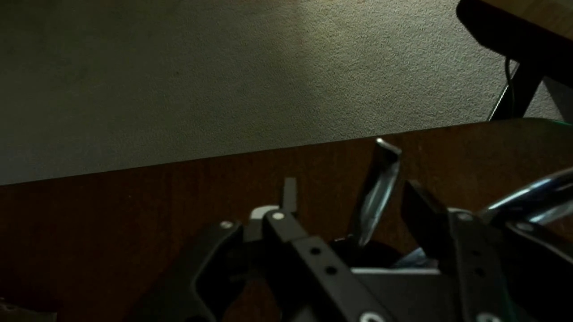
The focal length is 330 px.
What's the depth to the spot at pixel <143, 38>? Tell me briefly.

Maybe 1.269 metres.

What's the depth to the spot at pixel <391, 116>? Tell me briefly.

Maybe 1.145 metres.

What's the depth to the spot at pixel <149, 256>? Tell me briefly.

Maybe 0.278 metres.

